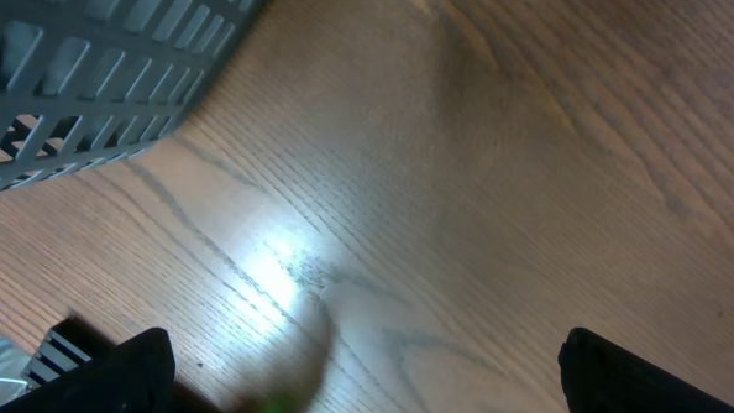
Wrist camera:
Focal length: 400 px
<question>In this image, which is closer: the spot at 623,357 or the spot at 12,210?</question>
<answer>The spot at 623,357.</answer>
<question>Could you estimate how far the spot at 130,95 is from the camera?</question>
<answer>About 20.8 centimeters.</answer>
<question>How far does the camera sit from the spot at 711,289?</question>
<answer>About 31.3 centimeters.</answer>
